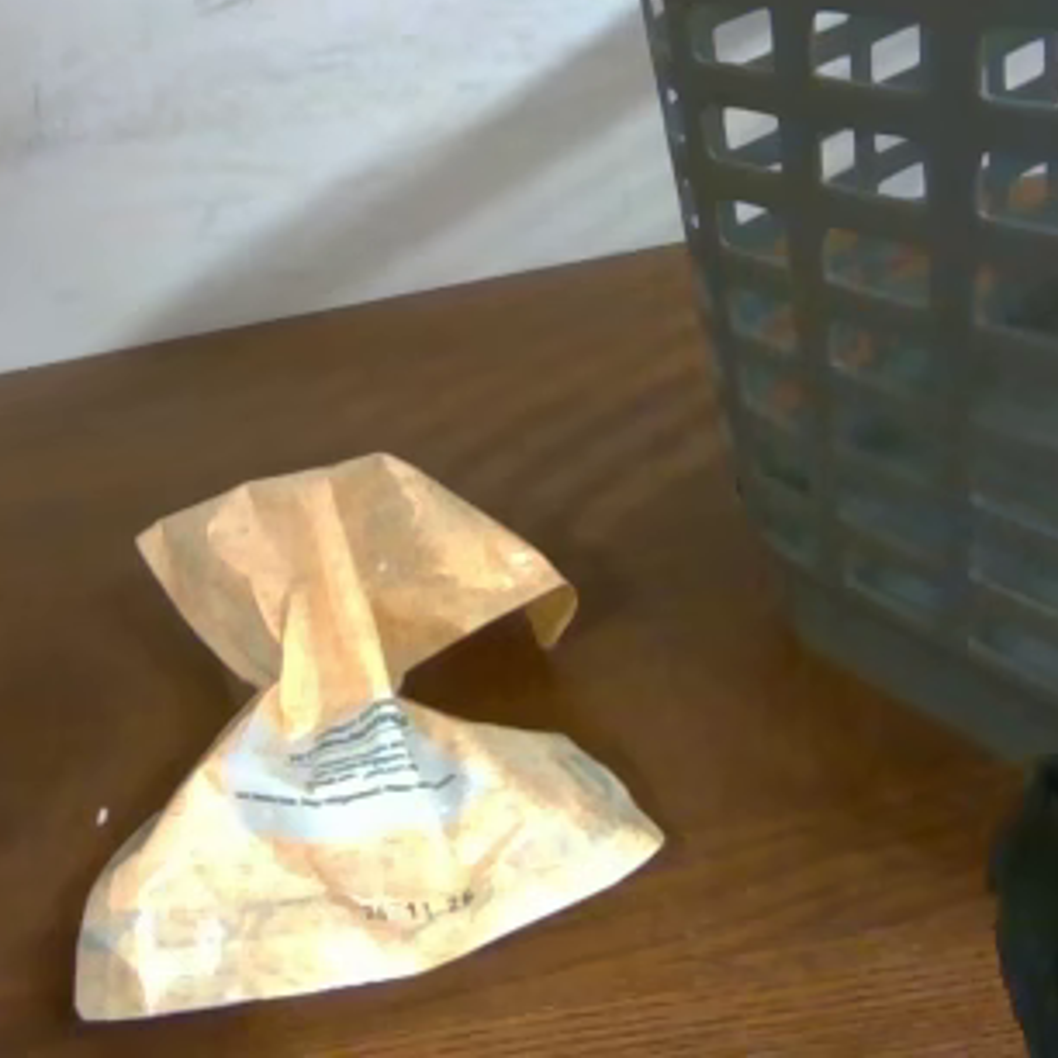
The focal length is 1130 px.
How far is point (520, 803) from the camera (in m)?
0.271
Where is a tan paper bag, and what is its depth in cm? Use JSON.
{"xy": [382, 831], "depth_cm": 26.0}
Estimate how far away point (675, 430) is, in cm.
46.0
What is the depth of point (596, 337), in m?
0.543
